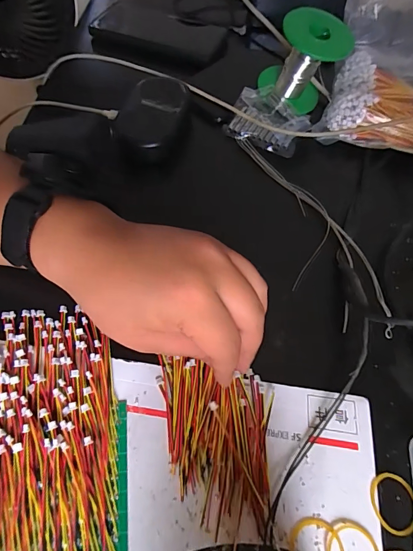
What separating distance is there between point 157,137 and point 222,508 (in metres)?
0.28

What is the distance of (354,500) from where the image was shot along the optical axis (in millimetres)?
234

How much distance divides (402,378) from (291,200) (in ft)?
0.66

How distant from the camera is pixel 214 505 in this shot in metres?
0.23

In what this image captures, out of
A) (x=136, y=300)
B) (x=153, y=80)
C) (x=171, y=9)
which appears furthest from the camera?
(x=171, y=9)

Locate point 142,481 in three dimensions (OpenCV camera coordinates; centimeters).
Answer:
(-4.0, 12.4, 23.1)

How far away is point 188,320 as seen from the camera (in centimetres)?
18.9

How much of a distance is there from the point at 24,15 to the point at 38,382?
479 mm

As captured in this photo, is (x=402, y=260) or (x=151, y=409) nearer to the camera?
(x=151, y=409)

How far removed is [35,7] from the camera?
43.5 cm

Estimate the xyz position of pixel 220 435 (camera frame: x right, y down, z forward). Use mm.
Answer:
(7, 96, 232)

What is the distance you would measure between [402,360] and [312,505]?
0.387ft

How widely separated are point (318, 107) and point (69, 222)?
0.32 metres

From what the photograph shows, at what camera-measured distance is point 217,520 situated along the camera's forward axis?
0.23 m

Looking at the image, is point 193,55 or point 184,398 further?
point 193,55

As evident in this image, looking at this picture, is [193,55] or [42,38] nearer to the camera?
[193,55]

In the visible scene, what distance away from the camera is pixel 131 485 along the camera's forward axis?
0.754 ft

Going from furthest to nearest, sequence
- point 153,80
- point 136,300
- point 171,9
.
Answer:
point 171,9, point 153,80, point 136,300

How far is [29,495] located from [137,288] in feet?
0.47

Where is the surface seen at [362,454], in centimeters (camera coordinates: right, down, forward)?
(9.6, 11.0, 24.5)

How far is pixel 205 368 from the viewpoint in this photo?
24.8 cm

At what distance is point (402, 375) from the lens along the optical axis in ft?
0.90

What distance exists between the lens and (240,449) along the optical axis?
0.764ft
